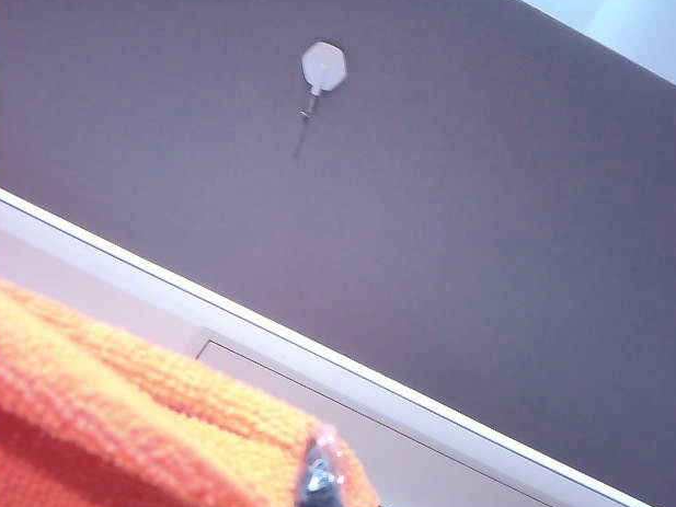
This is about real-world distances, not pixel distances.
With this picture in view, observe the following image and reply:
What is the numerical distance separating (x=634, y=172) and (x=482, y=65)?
129 millimetres

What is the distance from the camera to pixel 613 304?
390mm

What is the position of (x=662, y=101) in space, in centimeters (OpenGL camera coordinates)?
(20.7, 9.7, -31.6)

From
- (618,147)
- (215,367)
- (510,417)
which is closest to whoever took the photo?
(618,147)

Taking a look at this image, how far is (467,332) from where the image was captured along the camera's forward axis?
430 millimetres

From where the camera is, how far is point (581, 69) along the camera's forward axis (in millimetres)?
318

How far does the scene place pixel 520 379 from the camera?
442 mm

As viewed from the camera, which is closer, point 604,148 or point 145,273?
point 604,148

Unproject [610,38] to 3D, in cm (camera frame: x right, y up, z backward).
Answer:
(16.8, 13.2, -30.6)

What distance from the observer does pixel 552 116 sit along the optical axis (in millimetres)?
335

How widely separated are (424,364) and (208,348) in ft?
0.64

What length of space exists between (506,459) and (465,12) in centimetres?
39.6

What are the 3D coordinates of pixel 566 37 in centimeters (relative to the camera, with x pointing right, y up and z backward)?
(14.4, 13.5, -31.2)

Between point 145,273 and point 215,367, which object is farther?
point 145,273

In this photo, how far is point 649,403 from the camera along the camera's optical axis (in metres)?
0.43

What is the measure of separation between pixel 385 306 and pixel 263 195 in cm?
14.1

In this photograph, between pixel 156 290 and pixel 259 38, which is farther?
pixel 156 290

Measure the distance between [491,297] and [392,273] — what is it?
83mm

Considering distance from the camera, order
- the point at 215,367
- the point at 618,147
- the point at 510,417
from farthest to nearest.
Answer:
the point at 510,417 > the point at 215,367 > the point at 618,147

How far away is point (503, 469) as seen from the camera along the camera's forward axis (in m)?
0.47

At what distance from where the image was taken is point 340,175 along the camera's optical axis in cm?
38.6

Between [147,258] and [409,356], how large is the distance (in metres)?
0.26

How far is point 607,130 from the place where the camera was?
33.1cm
